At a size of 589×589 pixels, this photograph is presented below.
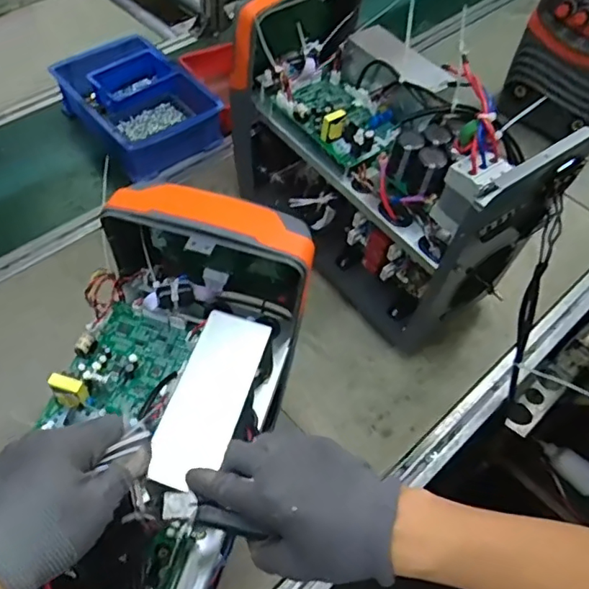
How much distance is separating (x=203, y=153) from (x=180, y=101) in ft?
0.342

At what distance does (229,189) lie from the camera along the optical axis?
3.355 feet

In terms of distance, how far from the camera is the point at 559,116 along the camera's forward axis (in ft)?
3.623

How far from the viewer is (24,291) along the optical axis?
833 millimetres

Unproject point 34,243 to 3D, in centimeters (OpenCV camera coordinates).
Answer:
(-43.4, -8.4, 87.6)

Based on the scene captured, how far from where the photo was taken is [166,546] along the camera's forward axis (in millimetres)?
411

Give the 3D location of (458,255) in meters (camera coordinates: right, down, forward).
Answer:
(0.184, -0.043, 0.620)

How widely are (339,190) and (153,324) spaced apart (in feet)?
1.065

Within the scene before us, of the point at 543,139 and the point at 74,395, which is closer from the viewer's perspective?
the point at 74,395

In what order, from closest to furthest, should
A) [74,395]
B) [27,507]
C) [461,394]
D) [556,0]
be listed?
1. [27,507]
2. [74,395]
3. [461,394]
4. [556,0]

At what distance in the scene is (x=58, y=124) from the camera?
1.042m

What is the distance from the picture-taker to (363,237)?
2.541 feet

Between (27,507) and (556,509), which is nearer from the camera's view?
(27,507)

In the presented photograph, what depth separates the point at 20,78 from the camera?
1.212m

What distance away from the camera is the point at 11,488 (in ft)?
0.881

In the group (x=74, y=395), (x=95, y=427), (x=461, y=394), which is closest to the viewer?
(x=95, y=427)

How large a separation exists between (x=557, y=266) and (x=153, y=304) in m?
0.830

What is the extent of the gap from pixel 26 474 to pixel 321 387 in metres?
0.541

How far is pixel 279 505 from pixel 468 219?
1.243ft

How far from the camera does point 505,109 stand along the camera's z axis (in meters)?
1.161

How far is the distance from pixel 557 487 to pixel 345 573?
1.016m

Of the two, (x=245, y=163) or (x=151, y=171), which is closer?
(x=245, y=163)

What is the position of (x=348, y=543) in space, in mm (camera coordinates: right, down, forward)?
(33, 152, 320)
